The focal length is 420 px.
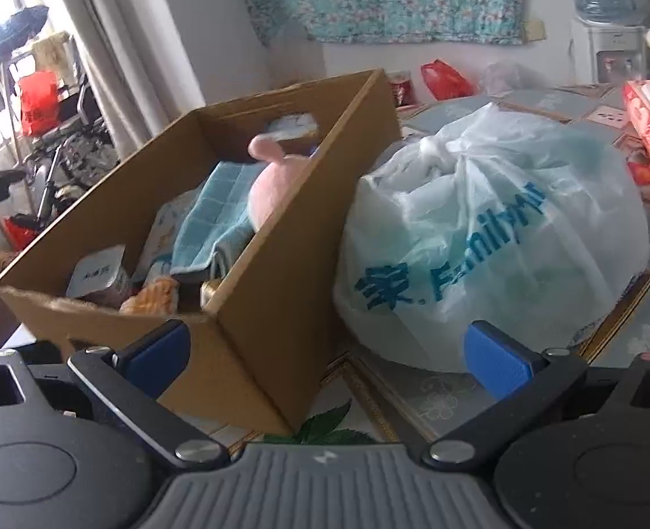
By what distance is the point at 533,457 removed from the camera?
54 mm

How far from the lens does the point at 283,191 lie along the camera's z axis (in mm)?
330

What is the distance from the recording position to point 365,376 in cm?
28.8

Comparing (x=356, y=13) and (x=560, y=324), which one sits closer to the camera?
(x=560, y=324)

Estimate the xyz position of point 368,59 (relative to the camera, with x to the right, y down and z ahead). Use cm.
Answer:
(20.4, -94.8, 184.1)

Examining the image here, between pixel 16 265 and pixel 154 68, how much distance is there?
146.4cm

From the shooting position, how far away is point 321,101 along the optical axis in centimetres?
50.3

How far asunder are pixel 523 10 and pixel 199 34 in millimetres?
1367

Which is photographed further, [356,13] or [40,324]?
[356,13]

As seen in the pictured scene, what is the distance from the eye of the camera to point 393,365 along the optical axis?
286mm

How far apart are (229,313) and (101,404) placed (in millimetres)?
137

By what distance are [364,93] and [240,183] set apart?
16.0cm

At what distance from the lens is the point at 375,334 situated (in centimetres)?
26.7

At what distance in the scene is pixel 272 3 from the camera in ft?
5.813

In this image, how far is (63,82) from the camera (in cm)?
199.1

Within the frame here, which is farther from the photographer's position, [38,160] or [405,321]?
[38,160]

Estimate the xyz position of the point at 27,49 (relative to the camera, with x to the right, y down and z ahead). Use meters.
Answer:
(-1.778, -1.226, 1.871)
